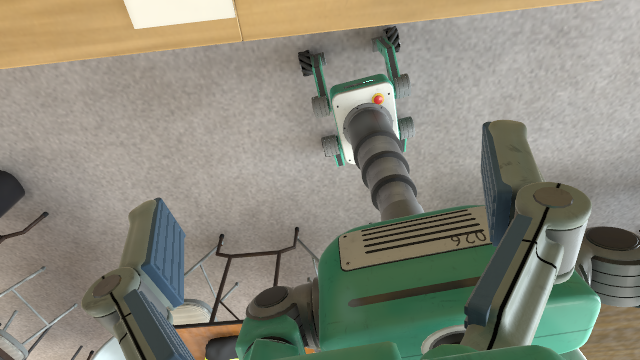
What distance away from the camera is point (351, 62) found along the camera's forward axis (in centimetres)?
147.3

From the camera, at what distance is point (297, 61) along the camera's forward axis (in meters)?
1.465

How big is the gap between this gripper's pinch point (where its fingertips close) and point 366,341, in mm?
400

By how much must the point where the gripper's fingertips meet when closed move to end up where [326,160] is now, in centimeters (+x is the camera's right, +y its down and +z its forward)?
(3.7, -11.3, 163.5)

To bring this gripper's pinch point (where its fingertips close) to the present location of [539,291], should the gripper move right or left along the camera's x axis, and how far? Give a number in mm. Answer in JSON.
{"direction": "right", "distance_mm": 46}

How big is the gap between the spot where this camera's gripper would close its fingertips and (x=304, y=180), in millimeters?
1708

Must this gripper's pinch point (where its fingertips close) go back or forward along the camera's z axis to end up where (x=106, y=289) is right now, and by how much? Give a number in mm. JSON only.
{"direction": "back", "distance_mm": 40}

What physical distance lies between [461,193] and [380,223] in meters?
1.489

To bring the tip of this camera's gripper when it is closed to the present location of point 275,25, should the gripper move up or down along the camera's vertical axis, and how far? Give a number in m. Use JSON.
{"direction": "up", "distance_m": 0.296}

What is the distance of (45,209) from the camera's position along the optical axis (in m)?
1.908

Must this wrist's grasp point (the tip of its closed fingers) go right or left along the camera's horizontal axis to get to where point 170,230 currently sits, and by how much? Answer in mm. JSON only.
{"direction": "left", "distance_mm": 58}

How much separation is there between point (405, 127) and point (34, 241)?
245.1 cm

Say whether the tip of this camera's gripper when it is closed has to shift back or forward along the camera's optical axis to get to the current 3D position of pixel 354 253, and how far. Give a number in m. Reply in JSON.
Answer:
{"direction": "forward", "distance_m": 0.431}

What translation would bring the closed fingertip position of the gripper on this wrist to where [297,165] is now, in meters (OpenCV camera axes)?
(-0.129, -0.085, 1.649)

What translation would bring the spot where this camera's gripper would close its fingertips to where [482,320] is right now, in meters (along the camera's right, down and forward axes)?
(0.032, 0.025, -0.068)

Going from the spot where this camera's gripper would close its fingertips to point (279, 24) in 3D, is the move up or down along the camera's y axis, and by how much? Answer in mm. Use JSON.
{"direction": "up", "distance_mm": 297}

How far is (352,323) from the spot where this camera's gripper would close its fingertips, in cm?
38.9

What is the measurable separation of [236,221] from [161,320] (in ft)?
6.532

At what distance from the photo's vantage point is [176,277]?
4.24 inches

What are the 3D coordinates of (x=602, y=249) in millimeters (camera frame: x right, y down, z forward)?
(442, 109, 484)
